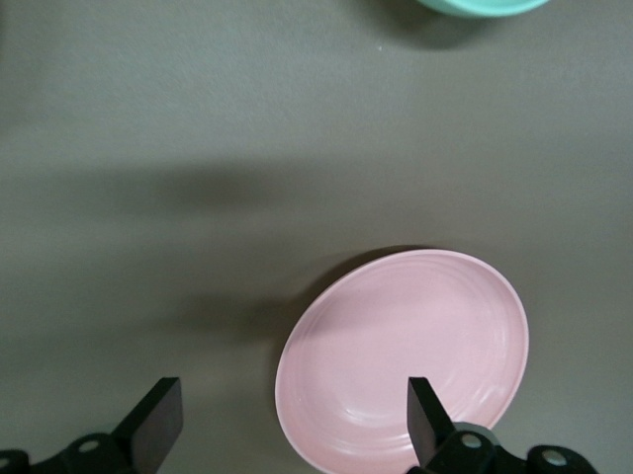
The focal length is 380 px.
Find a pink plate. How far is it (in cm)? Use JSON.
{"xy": [402, 360], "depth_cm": 30.2}
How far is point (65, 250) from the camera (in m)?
0.226
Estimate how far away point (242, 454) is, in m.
0.296
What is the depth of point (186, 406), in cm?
27.3
